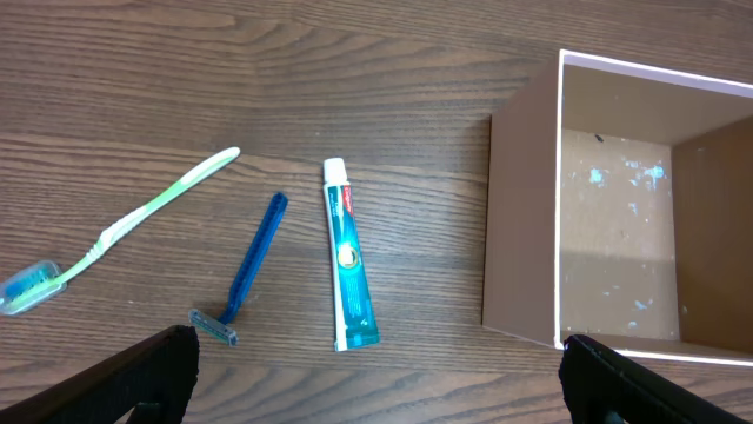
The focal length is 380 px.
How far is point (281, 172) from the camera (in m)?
0.307
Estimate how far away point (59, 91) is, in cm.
29.4
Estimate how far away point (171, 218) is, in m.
0.289
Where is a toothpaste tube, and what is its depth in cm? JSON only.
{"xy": [357, 331], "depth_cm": 28.4}
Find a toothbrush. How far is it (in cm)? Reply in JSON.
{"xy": [38, 283], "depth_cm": 25.9}
